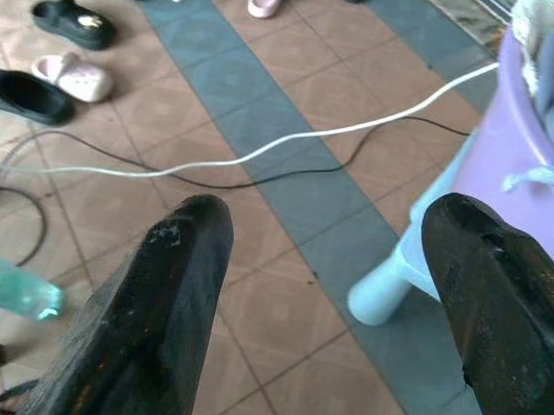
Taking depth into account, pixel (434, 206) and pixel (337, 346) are 72.7 centimetres apart.
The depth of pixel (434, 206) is 9.8 centimetres.
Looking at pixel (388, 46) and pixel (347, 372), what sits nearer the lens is pixel (347, 372).
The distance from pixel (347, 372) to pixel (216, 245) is 73.8 centimetres.
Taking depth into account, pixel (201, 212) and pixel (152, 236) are 1.3 centimetres apart.
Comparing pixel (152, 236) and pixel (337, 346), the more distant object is pixel (337, 346).
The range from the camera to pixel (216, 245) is 9.0 centimetres.
